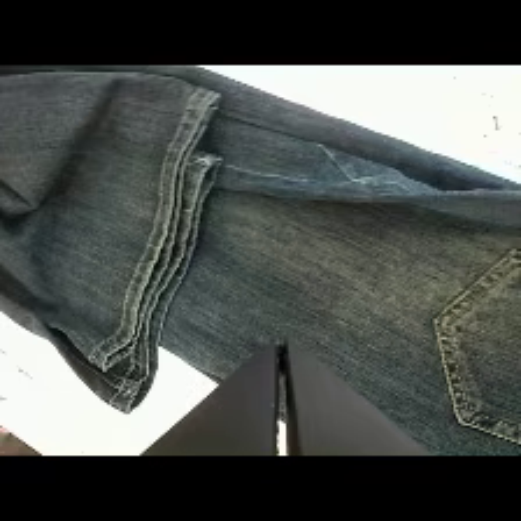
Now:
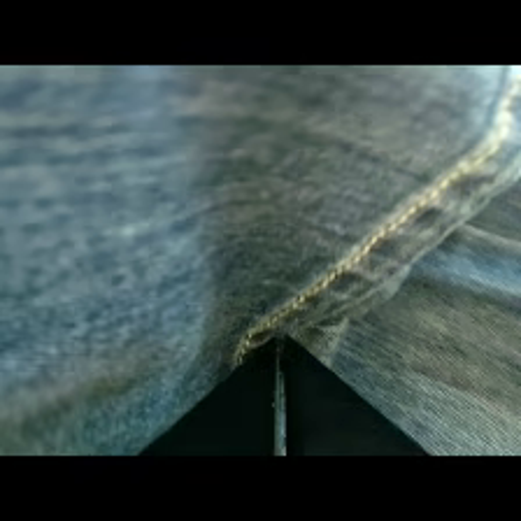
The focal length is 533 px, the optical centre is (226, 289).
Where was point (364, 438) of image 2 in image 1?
on the gripper
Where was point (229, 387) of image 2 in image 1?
on the gripper
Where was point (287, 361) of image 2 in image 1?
on the gripper
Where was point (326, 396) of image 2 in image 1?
on the gripper
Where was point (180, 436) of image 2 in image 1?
on the gripper
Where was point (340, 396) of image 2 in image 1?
on the gripper
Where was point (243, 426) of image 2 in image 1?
on the gripper
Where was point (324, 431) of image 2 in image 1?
on the gripper
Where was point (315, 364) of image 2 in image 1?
on the gripper
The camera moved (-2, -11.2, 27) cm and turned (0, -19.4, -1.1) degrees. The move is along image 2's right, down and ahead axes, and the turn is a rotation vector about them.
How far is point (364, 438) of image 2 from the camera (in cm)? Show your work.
In image 1: it moves with the camera, so can't triangulate
Estimated depth ≈ 10.2 cm
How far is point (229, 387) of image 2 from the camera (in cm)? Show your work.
In image 1: it moves with the camera, so can't triangulate
Estimated depth ≈ 12.4 cm
